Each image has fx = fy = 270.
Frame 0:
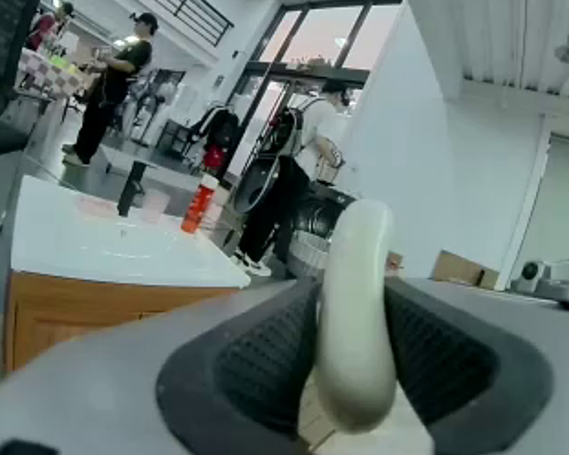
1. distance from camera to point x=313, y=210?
About 2.88 m
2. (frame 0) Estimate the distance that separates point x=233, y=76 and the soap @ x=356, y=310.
About 6.41 m
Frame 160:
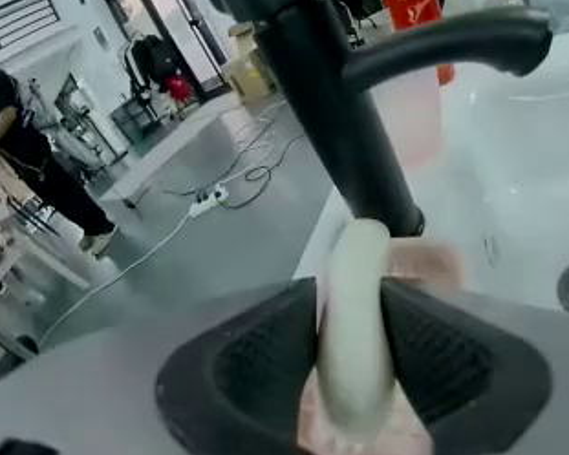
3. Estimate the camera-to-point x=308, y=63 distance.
About 0.10 m
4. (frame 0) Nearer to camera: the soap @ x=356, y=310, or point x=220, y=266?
The soap @ x=356, y=310
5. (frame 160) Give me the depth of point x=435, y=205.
About 0.17 m
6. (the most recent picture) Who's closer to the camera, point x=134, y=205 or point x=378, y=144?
Point x=378, y=144
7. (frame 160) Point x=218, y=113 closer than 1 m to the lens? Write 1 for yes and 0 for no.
0
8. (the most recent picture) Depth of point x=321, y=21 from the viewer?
About 0.09 m
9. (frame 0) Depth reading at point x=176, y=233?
About 0.98 m
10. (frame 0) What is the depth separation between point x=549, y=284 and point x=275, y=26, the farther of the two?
About 5.11 m
